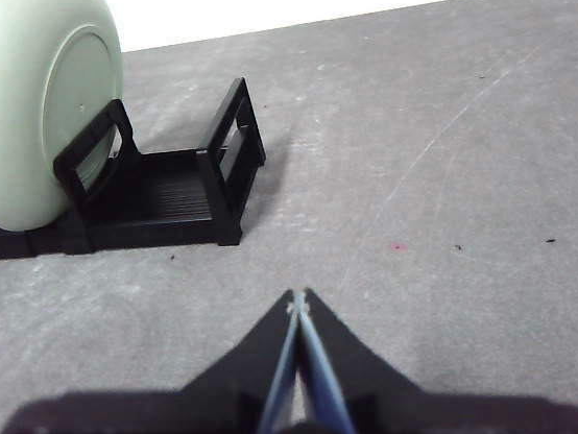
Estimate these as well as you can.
**Question:** Along the viewing direction, how far away is the green plate at [35, 107]? (Unit: m)
**Answer:** ~0.289 m

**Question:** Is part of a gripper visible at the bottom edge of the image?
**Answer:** Yes, it is visible

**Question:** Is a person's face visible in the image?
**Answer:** No, there is no face visible in the image.

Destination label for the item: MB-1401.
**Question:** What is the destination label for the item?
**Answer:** The destination label for the item is MB-1401.

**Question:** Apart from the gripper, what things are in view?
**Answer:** A pale green rounded object, a black rack and a grey surface

